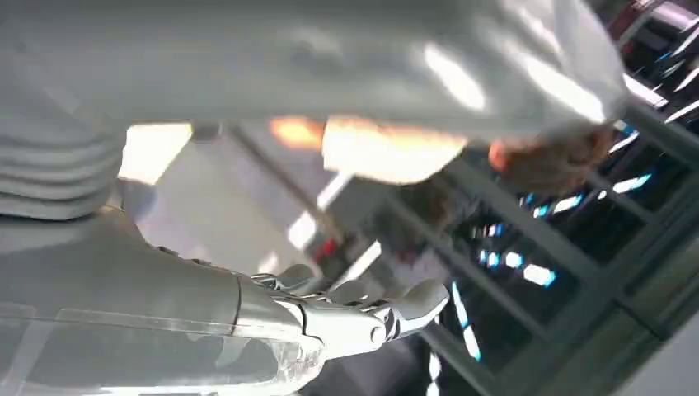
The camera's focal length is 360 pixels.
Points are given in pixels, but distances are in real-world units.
Can you estimate how far point (271, 267) is from point (443, 322)? Round it.

Roughly 233 cm.

Need to know how much deeper point (443, 322) is than point (271, 267). Round it.

195 cm.

Quick one: depth of point (341, 273)? Round it.

91 cm from the camera.

